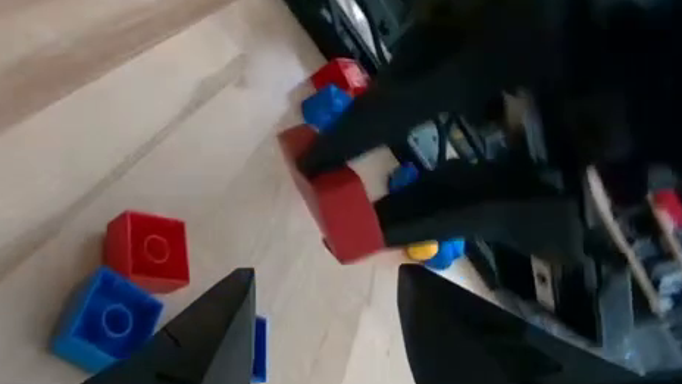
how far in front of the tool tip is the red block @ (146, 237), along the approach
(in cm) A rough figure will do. Counting only the direction the gripper points, the red block @ (146, 237) is ahead of the jaw tips by 10 centimetres.
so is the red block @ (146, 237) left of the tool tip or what Yep
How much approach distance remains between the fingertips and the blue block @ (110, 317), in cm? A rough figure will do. The approach-axis offset between the TCP and the blue block @ (110, 317) is 7 centimetres.
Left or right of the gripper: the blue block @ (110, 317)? Compared with the jaws, the blue block @ (110, 317) is off to the left.
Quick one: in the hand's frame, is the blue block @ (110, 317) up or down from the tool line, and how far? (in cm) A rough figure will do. For the arm to point straight at the blue block @ (110, 317), its up/down shift in the gripper frame is 5 centimetres down.
